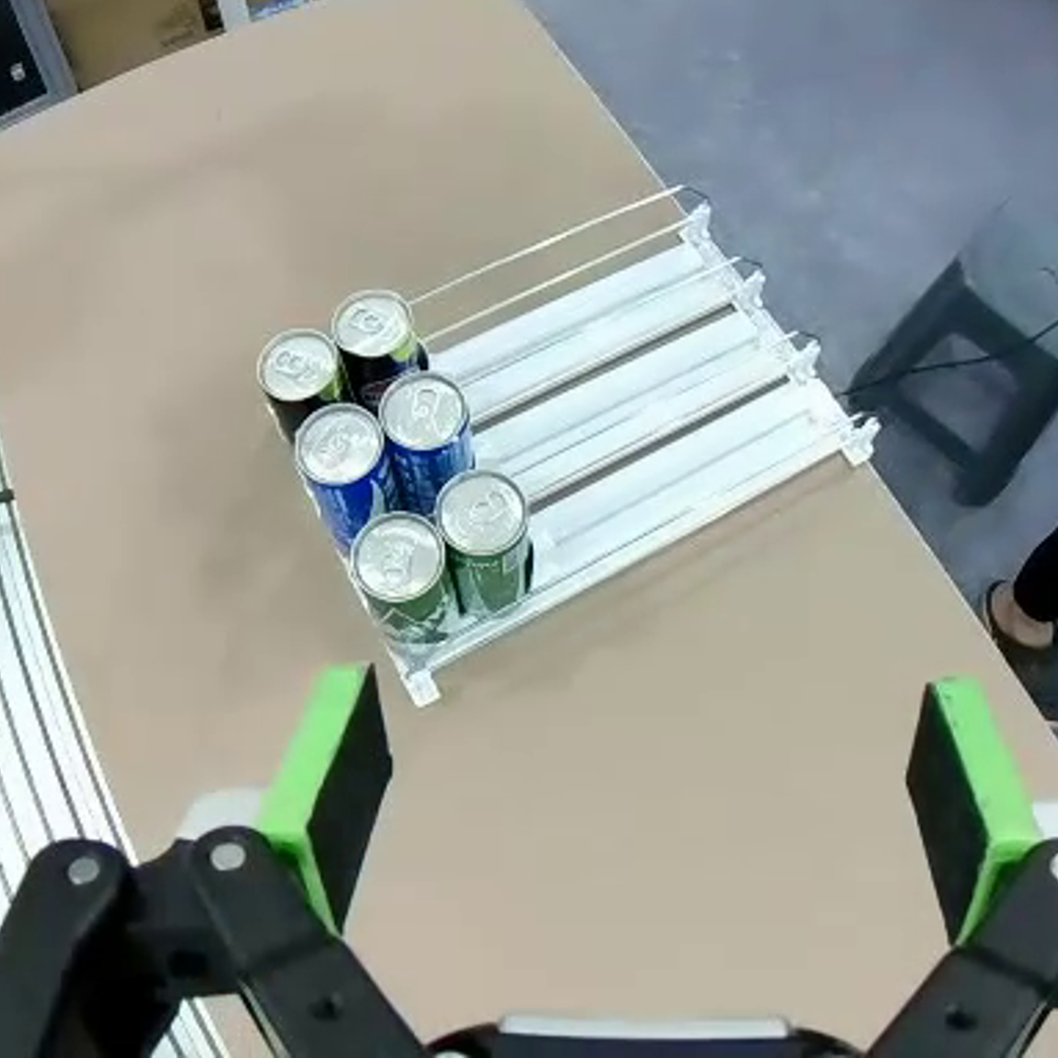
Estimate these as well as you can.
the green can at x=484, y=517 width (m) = 0.05
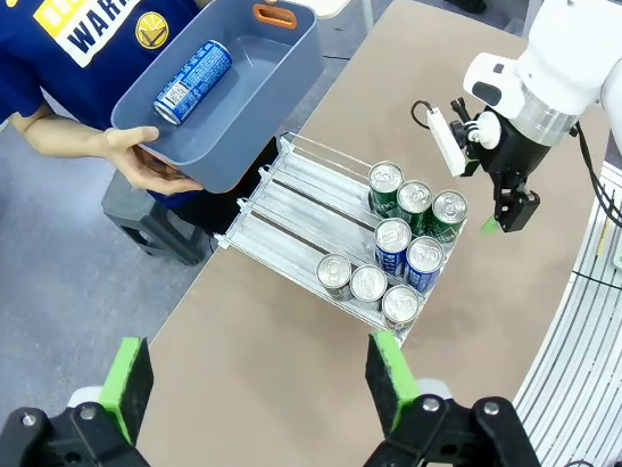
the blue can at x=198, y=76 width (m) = 0.05
